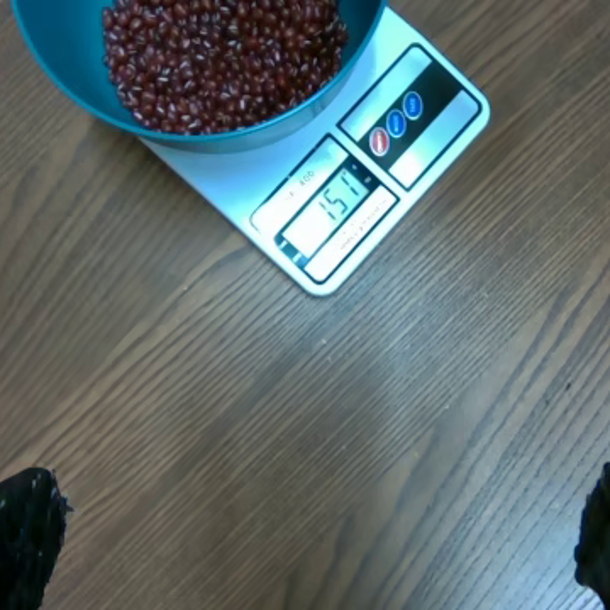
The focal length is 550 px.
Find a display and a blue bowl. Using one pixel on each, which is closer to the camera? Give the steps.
Display: pixel (341, 195), depth ≈ 31.2 cm
Blue bowl: pixel (78, 39), depth ≈ 27.0 cm
Depths: 27.0 < 31.2
Answer: blue bowl
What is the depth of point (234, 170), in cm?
31.0
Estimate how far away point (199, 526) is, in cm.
31.5
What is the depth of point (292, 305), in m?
0.324
